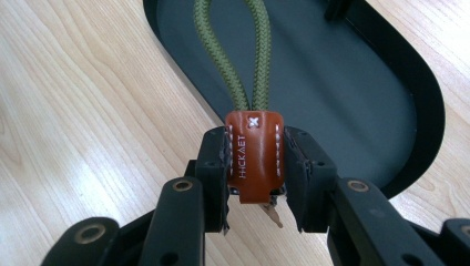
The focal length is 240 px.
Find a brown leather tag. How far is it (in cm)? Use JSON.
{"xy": [255, 126], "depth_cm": 9.6}
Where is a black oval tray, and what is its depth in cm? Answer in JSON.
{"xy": [356, 91], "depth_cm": 21.5}
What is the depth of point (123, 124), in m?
0.234
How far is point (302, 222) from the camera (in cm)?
7.9
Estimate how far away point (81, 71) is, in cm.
24.7
